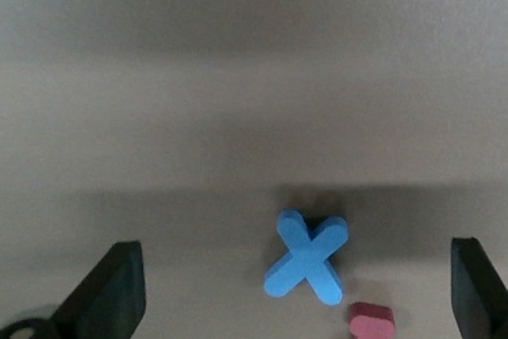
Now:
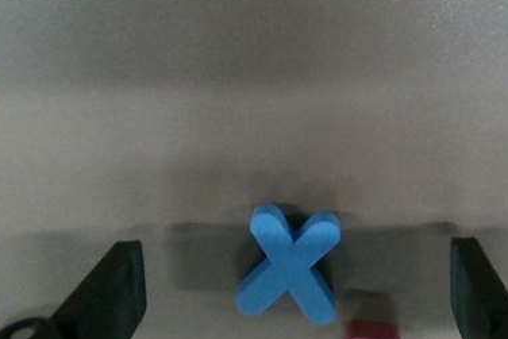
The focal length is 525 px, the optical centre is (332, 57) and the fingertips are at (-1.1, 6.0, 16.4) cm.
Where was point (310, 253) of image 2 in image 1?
[324, 249]
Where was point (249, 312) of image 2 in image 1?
[274, 294]
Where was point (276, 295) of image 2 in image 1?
[296, 281]
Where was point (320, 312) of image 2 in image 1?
[331, 295]
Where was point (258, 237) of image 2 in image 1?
[283, 235]
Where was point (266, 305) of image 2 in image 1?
[288, 290]
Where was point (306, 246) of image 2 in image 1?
[321, 244]
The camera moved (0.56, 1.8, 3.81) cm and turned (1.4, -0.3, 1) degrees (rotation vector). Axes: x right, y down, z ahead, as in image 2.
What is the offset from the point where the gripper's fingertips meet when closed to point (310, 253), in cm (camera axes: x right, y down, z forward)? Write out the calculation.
Same point in image 1: (324, 249)
Lens distortion: small
Without the rotation = (324, 249) rotated by (-1.4, 0.3, -1) degrees = (330, 264)
Parallax in x = 330 − 310 = 20 px
Pixels from centre = 330 − 332 = -2 px
Depth = (focal length × move right − pixels from centre × move ahead) / parallax = (525 × 0.56 − (-2) × 3.81) / 20 = (294 − (-7.62)) / 20 = 301.62 / 20 = 15.1 cm
Right of the camera = (x − centre x) × depth / focal length = (310 − 332) × 15.1 / 525 = -0.6 cm
Down from the camera = (y − centre y) × depth / focal length = (253 − 57) × 15.1 / 525 = 5.6 cm
From the fingertips = (right, down, depth) − fingertips = (-0.6, 5.6, 15.1) − (-1.1, 6.0, 16.4) = (0.5, -0.4, -1.3) cm
Is that point where the fingertips would close? yes
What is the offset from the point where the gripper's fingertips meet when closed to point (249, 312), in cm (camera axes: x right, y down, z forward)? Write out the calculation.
Same point in image 1: (274, 294)
Lens distortion: small
Without the rotation = (274, 294) rotated by (-1.4, 0.3, -1) degrees = (280, 310)
Parallax in x = 280 − 249 = 31 px
Pixels from centre = 280 − 332 = -52 px
Depth = (focal length × move right − pixels from centre × move ahead) / parallax = (525 × 0.56 − (-52) × 3.81) / 31 = (294 − (-198.12)) / 31 = 492.12 / 31 = 15.9 cm
Right of the camera = (x − centre x) × depth / focal length = (249 − 332) × 15.9 / 525 = -2.5 cm
Down from the camera = (y − centre y) × depth / focal length = (312 − 57) × 15.9 / 525 = 7.7 cm
From the fingertips = (right, down, depth) − fingertips = (-2.5, 7.7, 15.9) − (-1.1, 6.0, 16.4) = (-1.4, 1.7, -0.5) cm
Is that point where the fingertips would close? maybe
